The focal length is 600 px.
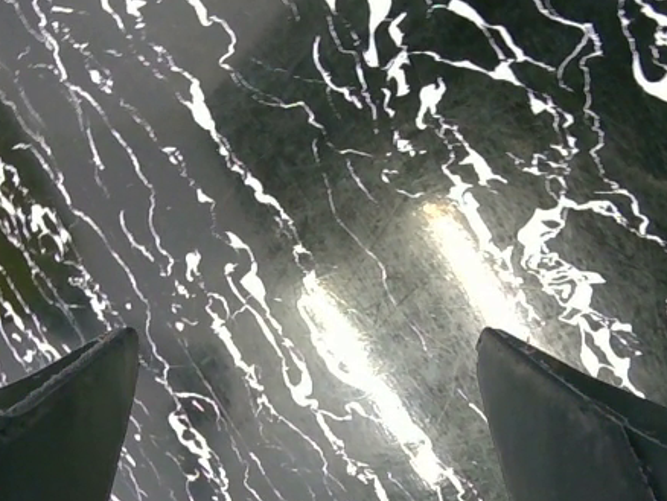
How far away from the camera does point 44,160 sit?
16.64 inches

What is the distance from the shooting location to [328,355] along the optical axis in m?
0.359

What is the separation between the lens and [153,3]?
33.4cm

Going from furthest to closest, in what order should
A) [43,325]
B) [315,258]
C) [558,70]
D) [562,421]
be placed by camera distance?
1. [43,325]
2. [315,258]
3. [558,70]
4. [562,421]

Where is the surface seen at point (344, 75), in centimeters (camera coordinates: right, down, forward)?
(0.5, -8.6, 29.5)

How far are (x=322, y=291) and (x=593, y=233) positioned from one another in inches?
5.83

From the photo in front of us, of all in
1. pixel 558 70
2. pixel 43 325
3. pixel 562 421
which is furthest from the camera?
pixel 43 325

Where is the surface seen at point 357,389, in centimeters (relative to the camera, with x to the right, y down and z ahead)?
(1.4, 8.3, 35.7)

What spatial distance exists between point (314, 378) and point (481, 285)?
5.06 inches

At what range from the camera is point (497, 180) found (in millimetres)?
277

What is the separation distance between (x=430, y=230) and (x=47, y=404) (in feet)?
0.749

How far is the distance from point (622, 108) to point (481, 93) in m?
0.057

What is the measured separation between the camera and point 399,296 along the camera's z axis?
0.322 meters

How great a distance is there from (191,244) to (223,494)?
0.208 m

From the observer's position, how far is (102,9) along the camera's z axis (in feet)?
1.156

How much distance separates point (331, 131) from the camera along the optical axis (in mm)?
308

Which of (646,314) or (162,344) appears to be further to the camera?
(162,344)

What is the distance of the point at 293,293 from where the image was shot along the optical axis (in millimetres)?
356

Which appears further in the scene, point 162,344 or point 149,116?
point 162,344

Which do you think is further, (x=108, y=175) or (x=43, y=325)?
(x=43, y=325)

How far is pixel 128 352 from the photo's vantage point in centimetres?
14.3

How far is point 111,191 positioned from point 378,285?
19.9cm

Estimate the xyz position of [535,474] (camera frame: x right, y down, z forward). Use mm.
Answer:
(38, 42, 112)
